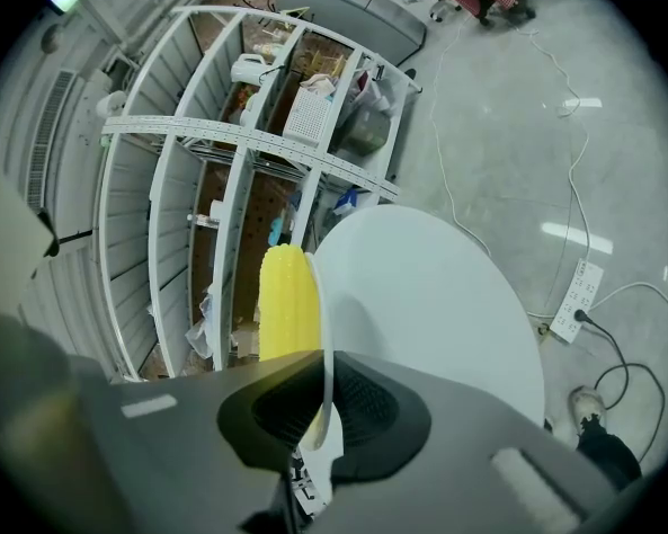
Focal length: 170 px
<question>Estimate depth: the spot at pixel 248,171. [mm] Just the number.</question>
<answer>1043</answer>
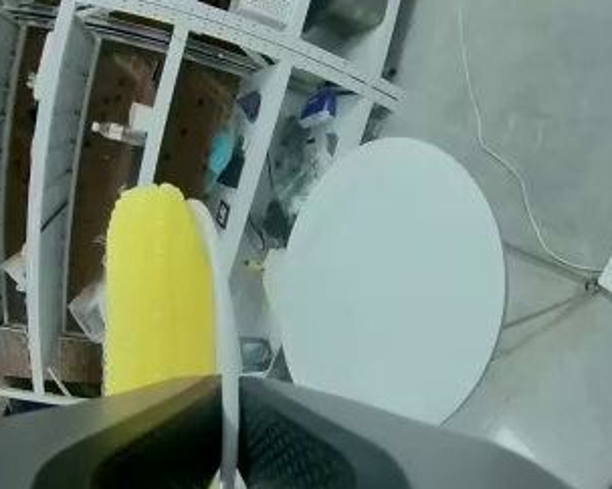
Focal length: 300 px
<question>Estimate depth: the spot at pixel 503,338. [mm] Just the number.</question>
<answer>844</answer>
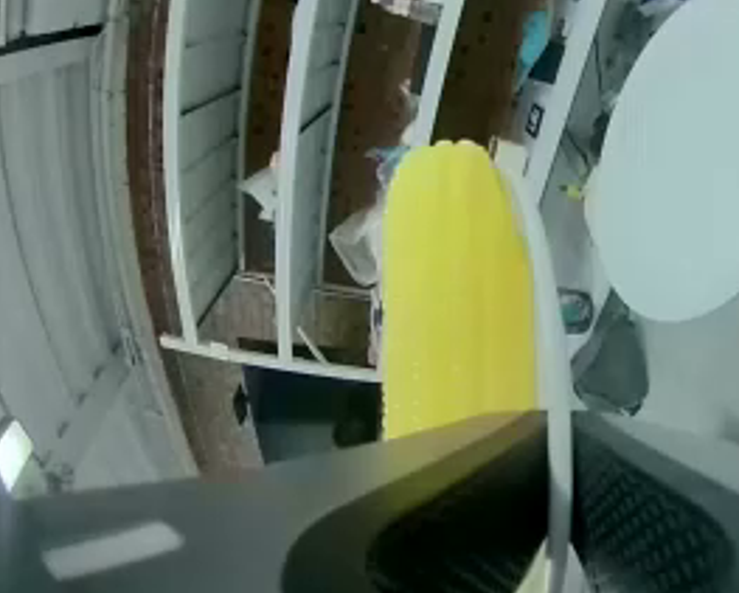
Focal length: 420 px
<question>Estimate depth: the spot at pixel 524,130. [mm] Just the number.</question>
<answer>1410</answer>
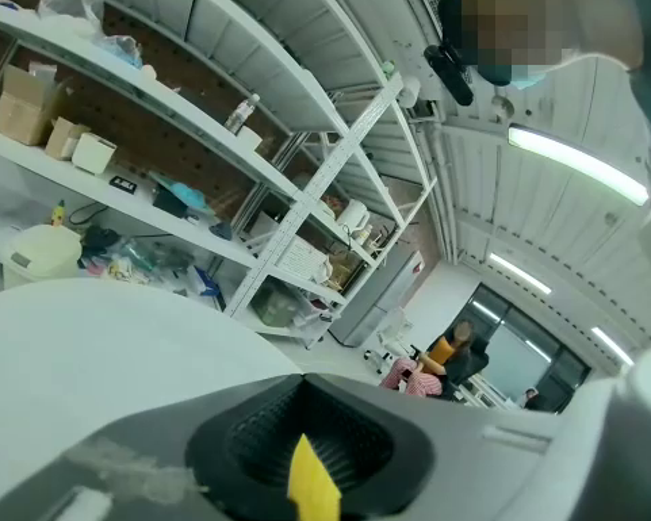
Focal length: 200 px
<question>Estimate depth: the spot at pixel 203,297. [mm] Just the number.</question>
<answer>1064</answer>
